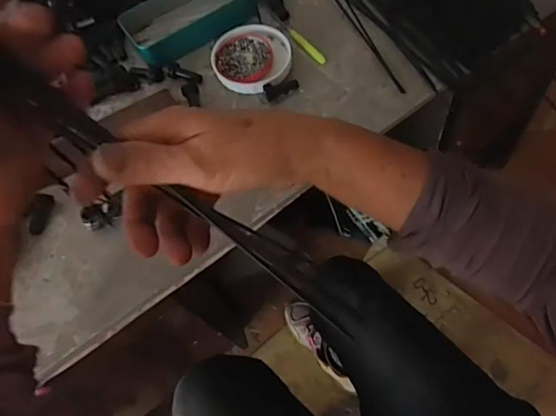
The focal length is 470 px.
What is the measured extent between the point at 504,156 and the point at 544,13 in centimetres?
77.2

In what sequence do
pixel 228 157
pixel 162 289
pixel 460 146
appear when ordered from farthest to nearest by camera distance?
pixel 460 146
pixel 162 289
pixel 228 157

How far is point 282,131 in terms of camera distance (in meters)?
0.27

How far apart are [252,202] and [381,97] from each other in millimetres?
186

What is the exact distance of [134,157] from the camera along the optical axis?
26.3cm

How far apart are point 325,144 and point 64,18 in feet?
1.59

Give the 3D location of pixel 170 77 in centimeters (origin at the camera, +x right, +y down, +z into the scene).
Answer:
(-12.0, -15.2, 55.6)

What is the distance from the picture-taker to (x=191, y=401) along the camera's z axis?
1.985ft

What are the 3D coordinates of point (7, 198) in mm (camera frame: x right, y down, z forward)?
(-132, -6, 256)

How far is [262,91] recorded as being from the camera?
0.53m

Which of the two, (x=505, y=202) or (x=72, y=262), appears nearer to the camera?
(x=505, y=202)

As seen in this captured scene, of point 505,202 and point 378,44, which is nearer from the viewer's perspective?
point 505,202

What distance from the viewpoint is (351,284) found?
0.63m

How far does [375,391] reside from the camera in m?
0.58

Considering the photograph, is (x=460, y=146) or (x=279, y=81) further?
(x=460, y=146)

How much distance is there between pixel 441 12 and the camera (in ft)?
1.79

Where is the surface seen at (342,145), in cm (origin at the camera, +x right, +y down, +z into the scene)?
(3.9, -3.8, 27.5)

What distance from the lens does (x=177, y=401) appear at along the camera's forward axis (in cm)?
62.7

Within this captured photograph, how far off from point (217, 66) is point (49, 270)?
0.27m

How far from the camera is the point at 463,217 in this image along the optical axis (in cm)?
29.2

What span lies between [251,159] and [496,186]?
0.543ft

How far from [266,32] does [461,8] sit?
24.3 centimetres

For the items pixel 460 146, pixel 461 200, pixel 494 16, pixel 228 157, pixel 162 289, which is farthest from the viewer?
pixel 460 146
